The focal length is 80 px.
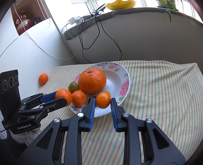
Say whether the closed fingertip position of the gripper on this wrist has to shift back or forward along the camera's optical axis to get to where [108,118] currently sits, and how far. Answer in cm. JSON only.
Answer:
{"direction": "forward", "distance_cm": 2.9}

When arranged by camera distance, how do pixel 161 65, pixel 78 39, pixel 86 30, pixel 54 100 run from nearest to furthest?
pixel 54 100 → pixel 161 65 → pixel 86 30 → pixel 78 39

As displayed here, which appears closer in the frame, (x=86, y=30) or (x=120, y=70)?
(x=120, y=70)

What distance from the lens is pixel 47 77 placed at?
432 mm

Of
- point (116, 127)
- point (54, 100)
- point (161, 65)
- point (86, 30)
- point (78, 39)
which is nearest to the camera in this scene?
point (116, 127)

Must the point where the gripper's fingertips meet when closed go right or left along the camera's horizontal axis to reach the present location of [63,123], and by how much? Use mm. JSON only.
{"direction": "left", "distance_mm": 42}

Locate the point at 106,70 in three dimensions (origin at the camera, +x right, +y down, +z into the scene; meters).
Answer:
(0.013, -0.032, 0.243)

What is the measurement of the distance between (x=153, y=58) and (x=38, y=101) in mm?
555

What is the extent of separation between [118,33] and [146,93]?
35.0 centimetres

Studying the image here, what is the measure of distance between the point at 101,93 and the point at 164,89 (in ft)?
0.513

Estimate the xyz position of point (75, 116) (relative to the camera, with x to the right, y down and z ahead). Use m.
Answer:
(-0.028, 0.038, 0.074)

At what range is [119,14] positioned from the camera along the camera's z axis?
0.274 meters

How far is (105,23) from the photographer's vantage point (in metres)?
0.339

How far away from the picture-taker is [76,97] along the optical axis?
0.163m

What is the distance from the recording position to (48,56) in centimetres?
45.4

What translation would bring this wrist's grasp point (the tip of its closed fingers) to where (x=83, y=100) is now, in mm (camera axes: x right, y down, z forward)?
(-43, 10, 40)

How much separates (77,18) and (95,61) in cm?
36.3

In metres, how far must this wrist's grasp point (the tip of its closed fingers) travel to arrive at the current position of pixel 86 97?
0.064

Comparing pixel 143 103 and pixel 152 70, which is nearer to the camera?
pixel 143 103

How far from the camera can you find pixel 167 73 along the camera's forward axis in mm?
165

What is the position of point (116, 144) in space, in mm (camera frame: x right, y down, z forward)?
(29, 122, 110)

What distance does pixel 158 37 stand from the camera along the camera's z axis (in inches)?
10.89

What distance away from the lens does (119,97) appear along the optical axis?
0.160 metres

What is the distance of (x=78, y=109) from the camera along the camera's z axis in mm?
169

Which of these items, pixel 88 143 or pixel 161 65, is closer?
pixel 88 143

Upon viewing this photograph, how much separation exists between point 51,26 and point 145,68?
684mm

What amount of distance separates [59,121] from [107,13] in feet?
1.490
